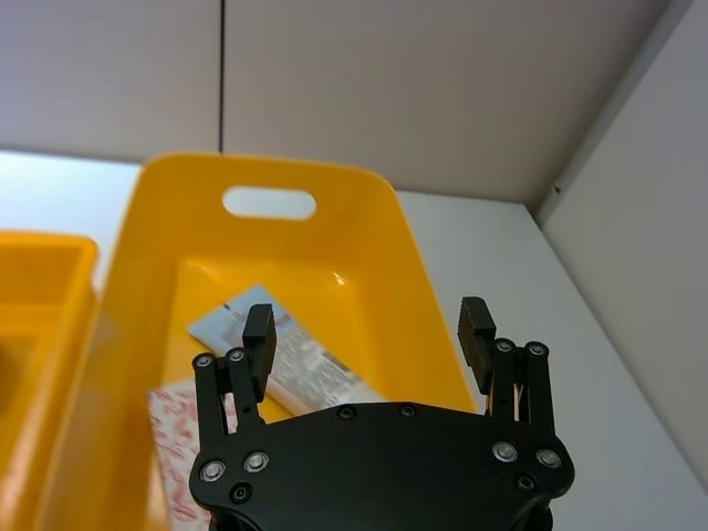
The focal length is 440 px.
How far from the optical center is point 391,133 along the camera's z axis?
46.2 centimetres

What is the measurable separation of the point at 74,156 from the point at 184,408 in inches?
12.87

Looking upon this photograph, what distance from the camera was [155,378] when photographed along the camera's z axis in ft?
1.012

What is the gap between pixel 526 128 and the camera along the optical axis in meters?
0.471

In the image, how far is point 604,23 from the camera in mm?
387

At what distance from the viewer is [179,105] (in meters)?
0.419

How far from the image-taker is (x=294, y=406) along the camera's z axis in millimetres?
296

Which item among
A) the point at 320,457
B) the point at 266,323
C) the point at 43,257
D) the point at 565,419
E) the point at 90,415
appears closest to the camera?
the point at 320,457

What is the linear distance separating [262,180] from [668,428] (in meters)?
0.405

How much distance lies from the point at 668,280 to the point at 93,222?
529 millimetres

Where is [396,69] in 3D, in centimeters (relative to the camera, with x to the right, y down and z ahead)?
(3.8, -18.4, 40.9)

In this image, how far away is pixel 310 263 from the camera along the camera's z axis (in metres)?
0.408

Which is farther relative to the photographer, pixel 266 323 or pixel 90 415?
pixel 90 415

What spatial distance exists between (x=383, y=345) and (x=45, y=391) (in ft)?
0.727

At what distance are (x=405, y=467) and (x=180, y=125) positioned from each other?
1.390 ft

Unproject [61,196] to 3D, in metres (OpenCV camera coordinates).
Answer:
(-0.278, -0.063, 0.407)

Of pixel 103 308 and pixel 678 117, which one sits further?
pixel 678 117

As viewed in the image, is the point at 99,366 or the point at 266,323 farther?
the point at 99,366

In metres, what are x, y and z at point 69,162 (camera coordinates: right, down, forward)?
(-0.292, -0.103, 0.439)

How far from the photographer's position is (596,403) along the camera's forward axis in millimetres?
385

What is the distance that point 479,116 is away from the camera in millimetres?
455

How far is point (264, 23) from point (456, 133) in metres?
0.221

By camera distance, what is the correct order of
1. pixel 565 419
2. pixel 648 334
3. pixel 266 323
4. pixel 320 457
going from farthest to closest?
pixel 648 334, pixel 565 419, pixel 266 323, pixel 320 457
